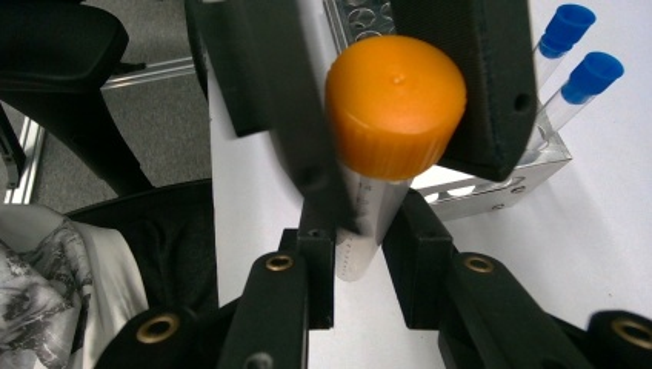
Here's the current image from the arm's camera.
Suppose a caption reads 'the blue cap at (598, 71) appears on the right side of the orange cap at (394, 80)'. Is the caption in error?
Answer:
No.
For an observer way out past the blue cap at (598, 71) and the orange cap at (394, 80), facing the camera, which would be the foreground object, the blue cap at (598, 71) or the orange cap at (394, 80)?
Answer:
The blue cap.
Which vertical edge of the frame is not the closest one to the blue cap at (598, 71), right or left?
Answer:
Left.
